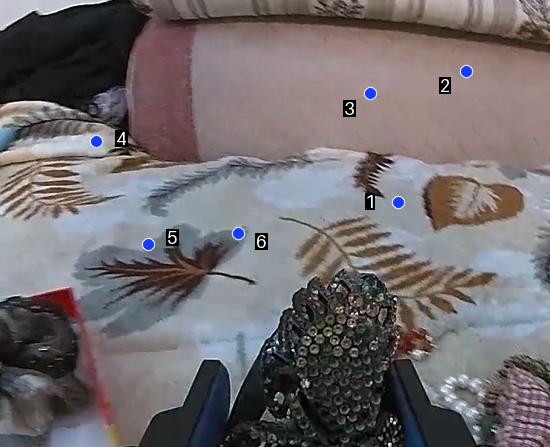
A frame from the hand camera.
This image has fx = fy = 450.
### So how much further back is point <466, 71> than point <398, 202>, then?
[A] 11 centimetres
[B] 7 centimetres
A

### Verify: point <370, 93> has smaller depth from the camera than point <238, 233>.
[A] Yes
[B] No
B

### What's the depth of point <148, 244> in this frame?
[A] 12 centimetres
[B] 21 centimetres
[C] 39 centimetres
C

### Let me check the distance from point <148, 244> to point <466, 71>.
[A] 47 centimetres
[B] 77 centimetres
A

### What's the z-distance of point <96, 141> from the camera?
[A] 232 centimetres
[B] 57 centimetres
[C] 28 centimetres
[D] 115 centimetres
B

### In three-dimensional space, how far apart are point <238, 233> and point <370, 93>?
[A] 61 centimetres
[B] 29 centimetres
B

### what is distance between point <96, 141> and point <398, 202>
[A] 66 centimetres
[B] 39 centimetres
B

